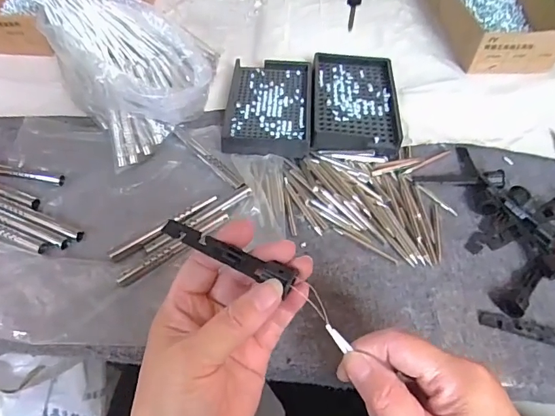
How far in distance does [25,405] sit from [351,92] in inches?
29.54

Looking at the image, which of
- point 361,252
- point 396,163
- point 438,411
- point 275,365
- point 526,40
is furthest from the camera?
point 526,40

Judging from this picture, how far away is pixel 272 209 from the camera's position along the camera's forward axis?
0.403 metres

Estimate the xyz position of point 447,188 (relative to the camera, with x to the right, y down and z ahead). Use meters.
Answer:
(0.166, -0.020, 0.436)

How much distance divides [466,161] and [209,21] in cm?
38.3

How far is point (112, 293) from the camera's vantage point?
1.146 ft

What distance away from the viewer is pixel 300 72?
0.507 meters

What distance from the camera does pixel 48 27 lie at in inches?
16.54

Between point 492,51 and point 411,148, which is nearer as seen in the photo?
point 411,148

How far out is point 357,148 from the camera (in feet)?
1.473

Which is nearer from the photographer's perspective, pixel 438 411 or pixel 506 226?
pixel 438 411

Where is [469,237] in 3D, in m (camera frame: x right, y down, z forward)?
(0.174, 0.027, 0.408)

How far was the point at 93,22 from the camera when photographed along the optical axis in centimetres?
42.5

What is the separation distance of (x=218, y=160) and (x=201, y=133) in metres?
0.046

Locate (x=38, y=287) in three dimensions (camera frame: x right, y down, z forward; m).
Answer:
(-0.197, 0.065, 0.339)

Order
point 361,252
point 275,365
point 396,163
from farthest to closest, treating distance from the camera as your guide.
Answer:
point 396,163, point 361,252, point 275,365

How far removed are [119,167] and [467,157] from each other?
0.361m

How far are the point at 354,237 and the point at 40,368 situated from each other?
21.59 inches

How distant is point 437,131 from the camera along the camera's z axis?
1.577 feet

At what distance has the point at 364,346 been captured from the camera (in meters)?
0.239

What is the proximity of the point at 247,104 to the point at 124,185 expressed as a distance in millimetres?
159

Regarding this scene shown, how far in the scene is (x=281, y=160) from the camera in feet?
1.430

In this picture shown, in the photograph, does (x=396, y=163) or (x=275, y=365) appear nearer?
(x=275, y=365)
